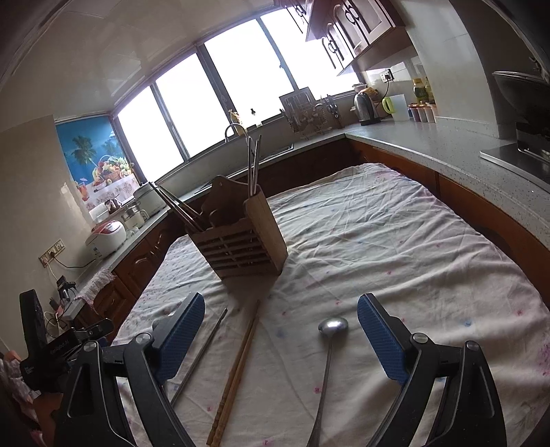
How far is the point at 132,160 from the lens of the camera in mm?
1994

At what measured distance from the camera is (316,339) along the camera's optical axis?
0.740 ft

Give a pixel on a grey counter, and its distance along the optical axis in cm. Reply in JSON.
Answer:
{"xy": [447, 144], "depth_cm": 40.7}

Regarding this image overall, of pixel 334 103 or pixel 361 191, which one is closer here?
pixel 361 191

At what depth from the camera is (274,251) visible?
362 mm

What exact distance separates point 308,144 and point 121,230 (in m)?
1.443

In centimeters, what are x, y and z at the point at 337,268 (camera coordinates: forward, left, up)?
(31.6, -8.9, -4.9)

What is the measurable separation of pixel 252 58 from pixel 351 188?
6.338 ft

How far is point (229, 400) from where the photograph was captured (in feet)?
0.607

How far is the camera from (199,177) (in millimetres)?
1979

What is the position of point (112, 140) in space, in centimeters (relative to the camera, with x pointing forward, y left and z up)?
(171.8, 195.6, 112.3)

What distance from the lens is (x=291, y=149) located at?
4.346 ft

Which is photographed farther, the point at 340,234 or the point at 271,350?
the point at 340,234

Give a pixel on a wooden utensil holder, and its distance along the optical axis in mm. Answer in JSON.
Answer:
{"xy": [241, 237], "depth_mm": 341}

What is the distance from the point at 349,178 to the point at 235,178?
3.109 feet

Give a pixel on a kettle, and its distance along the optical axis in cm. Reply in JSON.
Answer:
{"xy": [366, 107], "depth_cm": 110.3}

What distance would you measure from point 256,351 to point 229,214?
0.230 m

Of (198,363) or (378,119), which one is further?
(378,119)

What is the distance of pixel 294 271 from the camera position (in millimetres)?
352

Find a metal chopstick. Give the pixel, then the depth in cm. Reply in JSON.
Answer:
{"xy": [201, 354], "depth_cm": 26.5}

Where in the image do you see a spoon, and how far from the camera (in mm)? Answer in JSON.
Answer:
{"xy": [328, 354], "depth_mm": 200}

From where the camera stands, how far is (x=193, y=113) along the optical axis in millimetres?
1824
